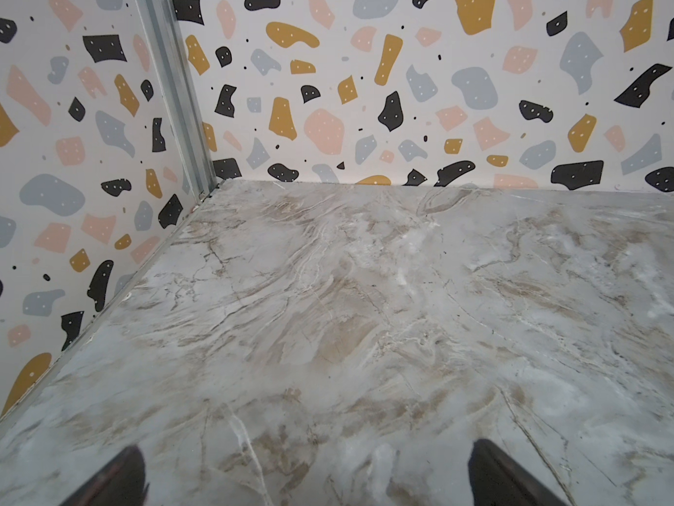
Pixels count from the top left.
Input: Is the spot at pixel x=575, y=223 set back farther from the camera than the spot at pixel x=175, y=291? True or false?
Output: true
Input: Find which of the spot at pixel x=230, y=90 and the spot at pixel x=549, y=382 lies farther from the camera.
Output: the spot at pixel x=230, y=90
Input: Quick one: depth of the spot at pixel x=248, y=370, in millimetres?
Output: 236 mm
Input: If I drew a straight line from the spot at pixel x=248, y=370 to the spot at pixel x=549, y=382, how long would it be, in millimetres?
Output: 207 mm
